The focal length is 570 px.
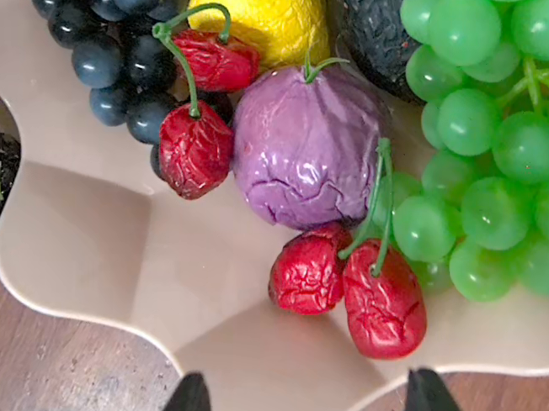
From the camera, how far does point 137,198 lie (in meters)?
0.234

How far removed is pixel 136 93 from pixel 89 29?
0.091ft

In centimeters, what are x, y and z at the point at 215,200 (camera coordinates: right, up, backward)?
(-2.3, 0.4, -23.5)

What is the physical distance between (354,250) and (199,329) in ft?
0.206

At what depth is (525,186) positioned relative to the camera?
0.496ft

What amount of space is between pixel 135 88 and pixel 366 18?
0.295 feet

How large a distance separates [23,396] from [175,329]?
11.6 centimetres

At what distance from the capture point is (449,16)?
0.453 ft

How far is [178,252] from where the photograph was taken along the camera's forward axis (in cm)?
22.4

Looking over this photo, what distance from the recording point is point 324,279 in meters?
0.191

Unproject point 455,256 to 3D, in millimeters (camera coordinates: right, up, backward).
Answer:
(54, -13, -172)

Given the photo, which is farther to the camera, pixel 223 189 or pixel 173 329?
pixel 223 189

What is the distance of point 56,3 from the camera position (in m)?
0.208

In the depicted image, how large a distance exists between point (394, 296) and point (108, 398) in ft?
0.511

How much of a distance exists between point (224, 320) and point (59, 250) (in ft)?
0.203

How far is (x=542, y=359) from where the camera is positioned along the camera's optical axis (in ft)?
0.520

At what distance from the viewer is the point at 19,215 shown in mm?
212

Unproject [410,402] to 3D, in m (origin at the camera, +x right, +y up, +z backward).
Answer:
(0.022, -0.028, -0.098)

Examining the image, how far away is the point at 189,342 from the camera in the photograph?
20.5cm

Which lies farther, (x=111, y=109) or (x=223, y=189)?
(x=223, y=189)
